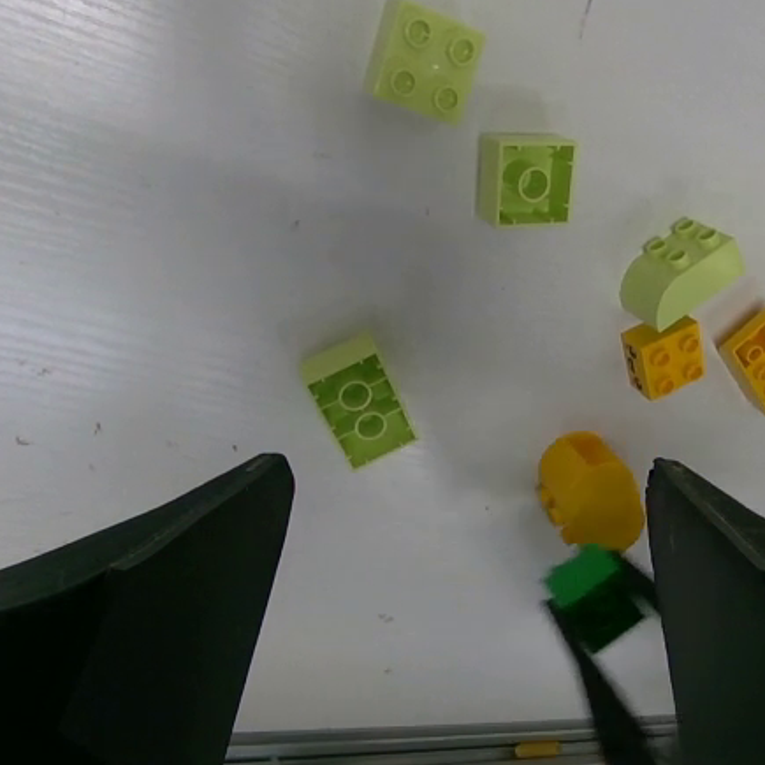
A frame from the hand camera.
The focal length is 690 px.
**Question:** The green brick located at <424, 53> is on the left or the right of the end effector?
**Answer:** left

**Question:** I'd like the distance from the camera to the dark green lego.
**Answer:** 30.2 cm

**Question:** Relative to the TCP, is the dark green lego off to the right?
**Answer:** yes

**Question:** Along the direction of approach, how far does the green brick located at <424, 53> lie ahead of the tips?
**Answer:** 14.9 cm

